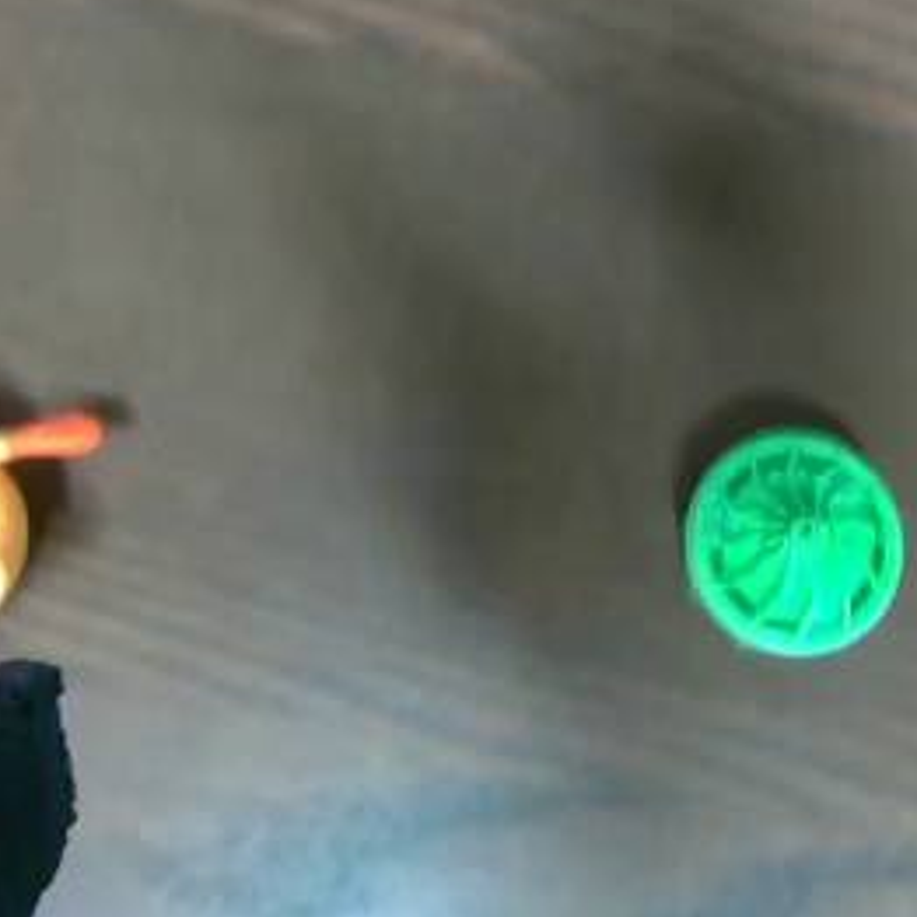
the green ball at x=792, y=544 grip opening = 50 millimetres
